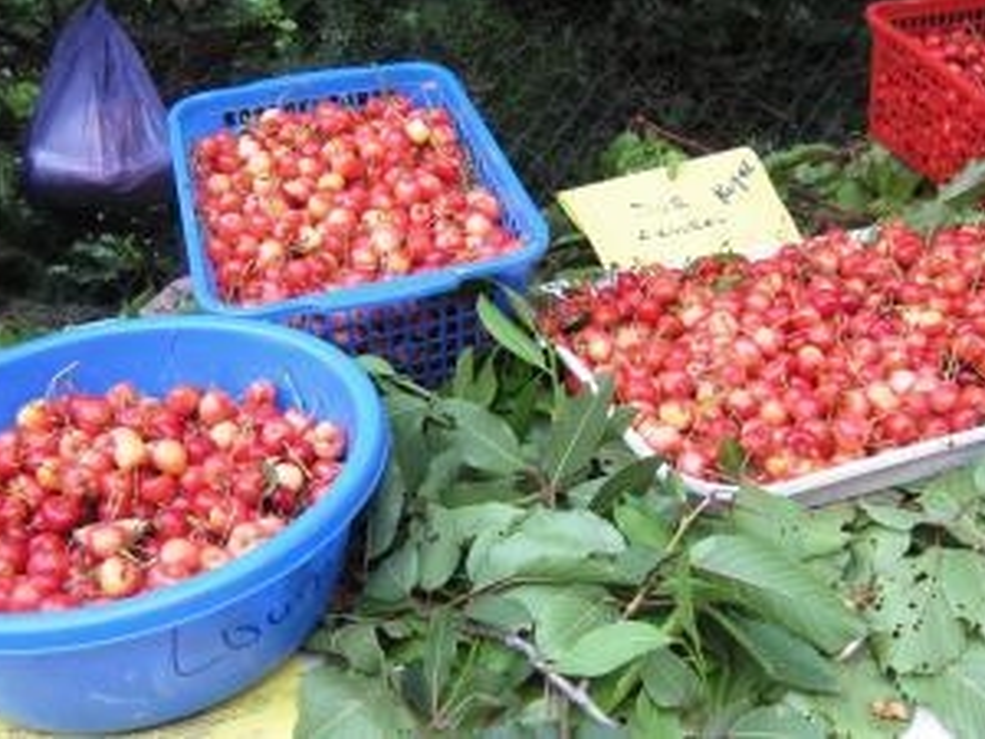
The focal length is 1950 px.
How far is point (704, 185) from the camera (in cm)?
163.2
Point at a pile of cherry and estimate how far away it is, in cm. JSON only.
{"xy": [865, 343], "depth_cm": 141.2}
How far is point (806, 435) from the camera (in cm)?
132.3
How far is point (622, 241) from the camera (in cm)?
158.2
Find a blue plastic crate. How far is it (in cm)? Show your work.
Position in the image: (389, 303)
Edges: (201, 93), (484, 336)
Apparent size = √((484 − 201)² + (336 − 93)²) = 373 px
True size ≈ 27.4 cm
Distance from the camera = focal length × true size ÷ apparent size = 1950 × 27.4 ÷ 373 = 143.2 cm
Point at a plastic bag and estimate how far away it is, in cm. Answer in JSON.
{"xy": [96, 119], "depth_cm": 178.9}
